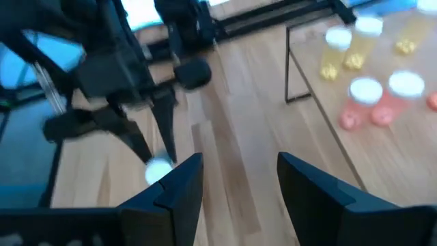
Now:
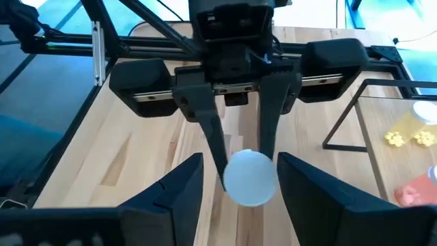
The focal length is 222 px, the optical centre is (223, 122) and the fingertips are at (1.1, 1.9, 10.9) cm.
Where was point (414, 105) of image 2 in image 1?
[326, 35]
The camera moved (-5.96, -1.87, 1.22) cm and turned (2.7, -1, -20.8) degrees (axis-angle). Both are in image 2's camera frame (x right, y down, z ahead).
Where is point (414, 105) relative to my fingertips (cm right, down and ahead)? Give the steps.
In image 1: (326, 35)
Lens distortion: small
Without the rotation = (326, 35) rotated by (-2.7, 1, 20.8) degrees = (352, 88)
Disparity in x = 352 - 414 = -62 px
Pixels from centre = 352 - 223 = 129 px
Depth = (focal length * move right - pixels from centre * move ahead) / disparity = (222 * (-5.96) - 129 * 1.22) / (-62) = (-1323.12 - 157.38) / (-62) = -1480.5 / (-62) = 23.9 cm
Right of the camera ≈ 21.0 cm
Down from the camera ≈ -1.9 cm
From the fingertips = (right, down, depth) - fingertips = (21.0, -1.9, 23.9) - (1.1, 1.9, 10.9) = (19.9, -3.8, 13.0) cm
Is that point where the fingertips would close? no
